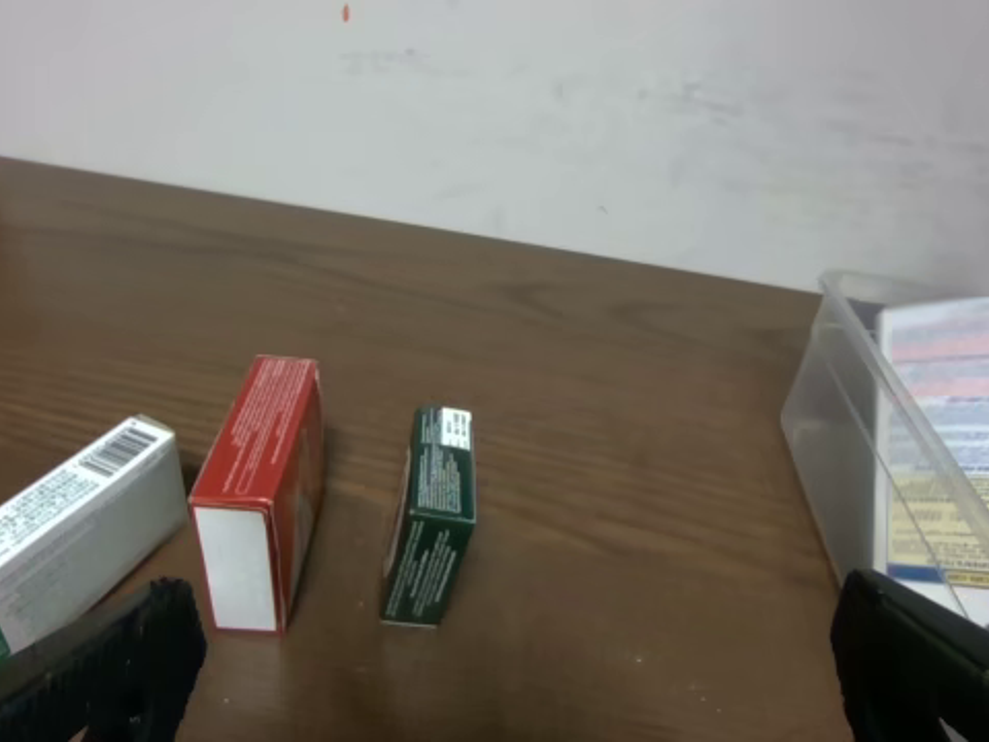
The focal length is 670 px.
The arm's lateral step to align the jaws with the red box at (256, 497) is 81 millimeters left.
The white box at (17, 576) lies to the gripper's left.
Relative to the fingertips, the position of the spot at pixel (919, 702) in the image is lower.
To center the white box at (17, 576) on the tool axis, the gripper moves 160 millimeters left and 84 millimeters down.
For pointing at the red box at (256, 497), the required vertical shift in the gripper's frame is down.
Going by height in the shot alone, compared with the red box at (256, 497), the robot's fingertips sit lower.
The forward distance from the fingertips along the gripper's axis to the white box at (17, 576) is 96 millimeters.
